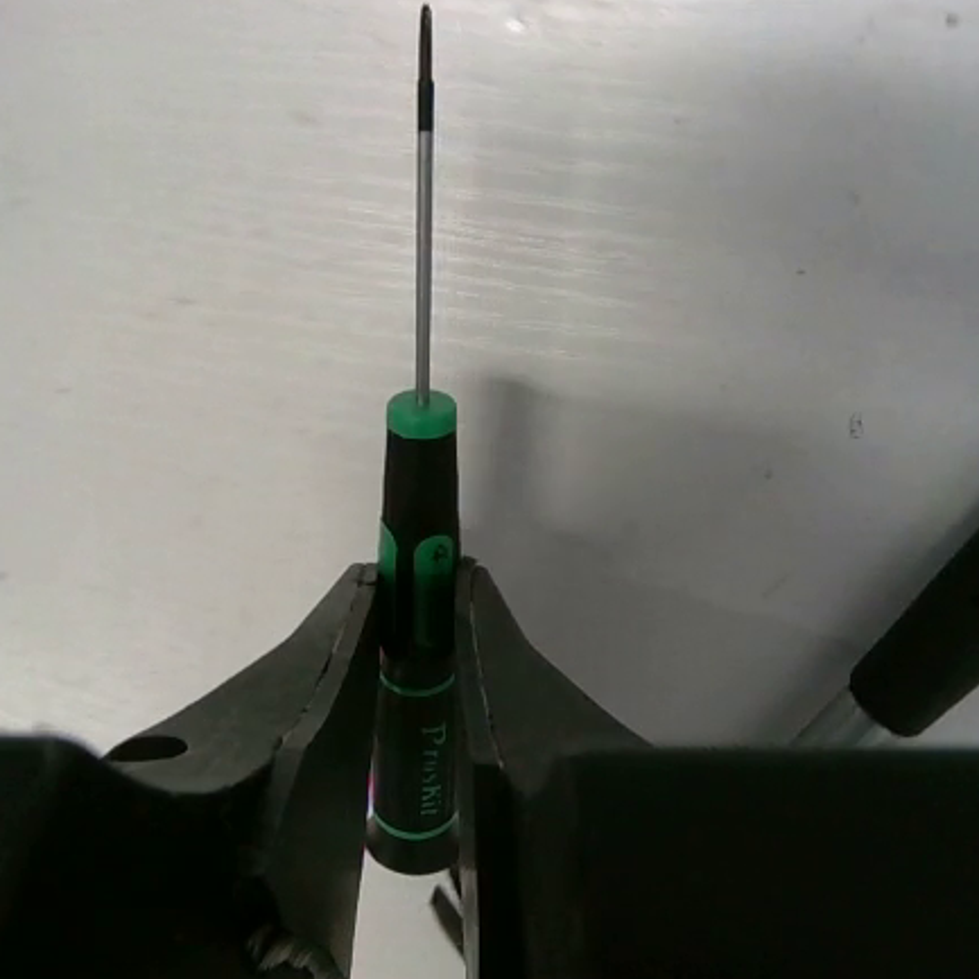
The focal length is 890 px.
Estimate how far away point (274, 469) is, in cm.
17.5
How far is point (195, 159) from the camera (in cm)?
15.1
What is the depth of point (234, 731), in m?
0.079
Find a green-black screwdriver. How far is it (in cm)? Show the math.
Location: (414, 796)
Endpoints: (412, 873), (425, 5)
Size in pixels = √((425 - 412)² + (873 - 5)²) = 868 px
True size ≈ 14.4 cm
Distance from the camera = focal length × true size / size in pixels = 890 × 14.4 / 868 = 14.8 cm
